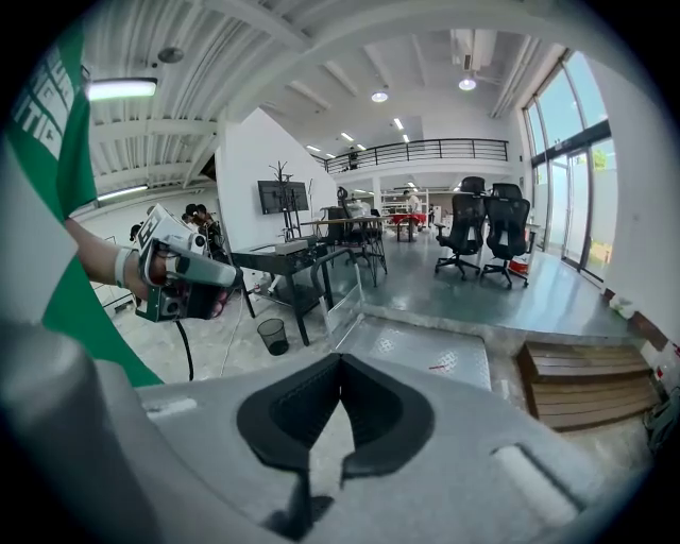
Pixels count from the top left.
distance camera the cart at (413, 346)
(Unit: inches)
approx. 41.3 in
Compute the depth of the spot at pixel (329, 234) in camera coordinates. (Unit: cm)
approx. 421.4 cm
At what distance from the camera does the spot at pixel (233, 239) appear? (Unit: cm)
approx. 250.9 cm
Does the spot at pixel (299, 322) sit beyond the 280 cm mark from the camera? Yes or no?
no
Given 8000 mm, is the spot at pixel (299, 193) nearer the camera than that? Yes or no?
yes
